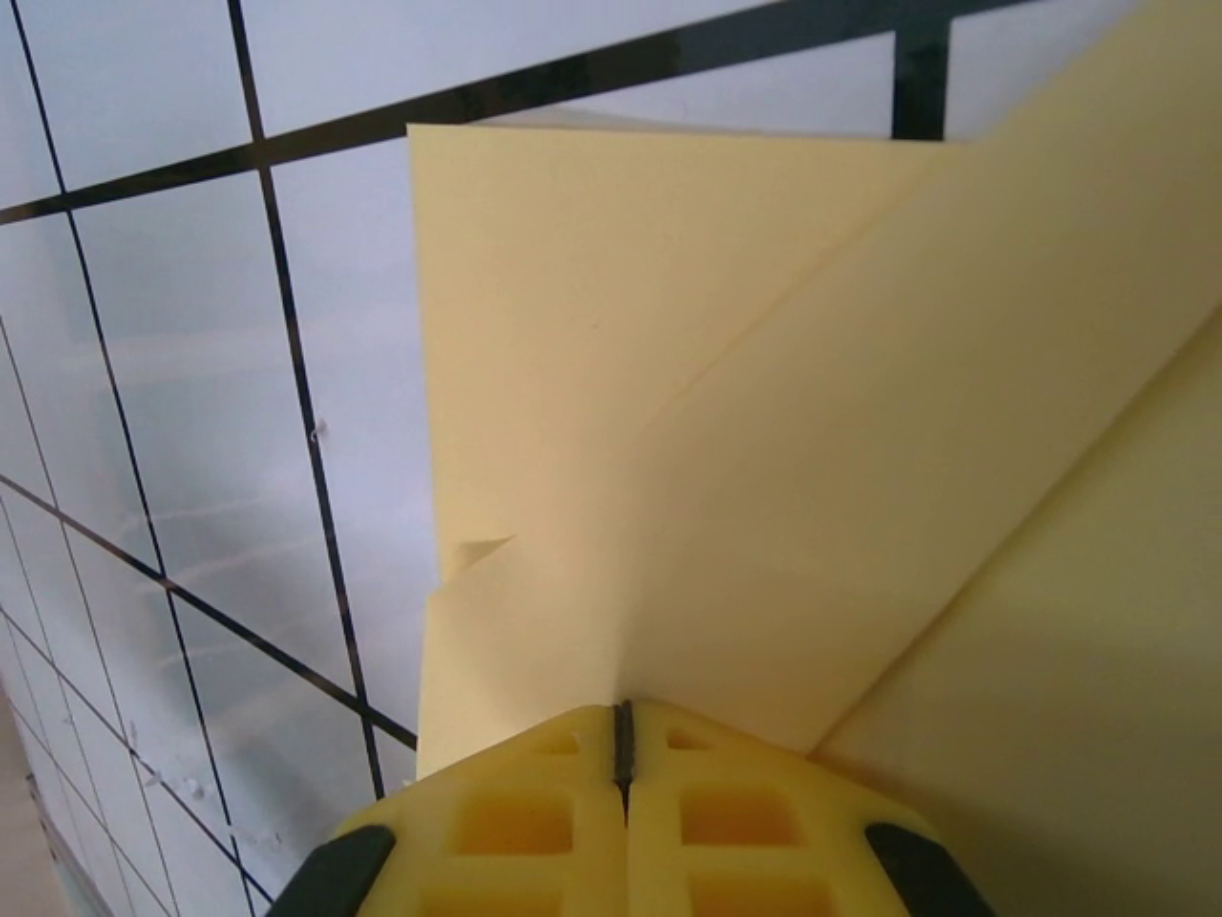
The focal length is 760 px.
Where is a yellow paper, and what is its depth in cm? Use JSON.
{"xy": [739, 574], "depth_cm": 7.7}
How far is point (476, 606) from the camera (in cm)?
10.9
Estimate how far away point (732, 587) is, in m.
0.08
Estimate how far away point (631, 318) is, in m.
0.08
